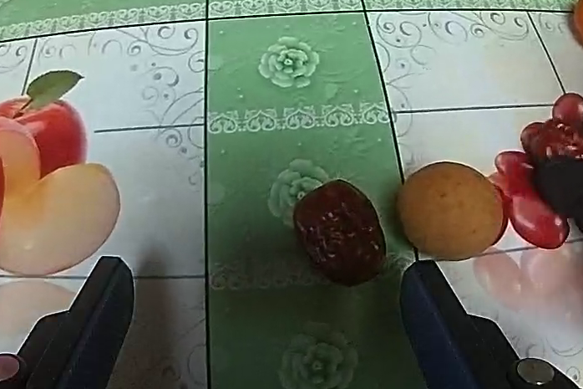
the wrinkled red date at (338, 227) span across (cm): 2
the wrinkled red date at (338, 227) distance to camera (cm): 13
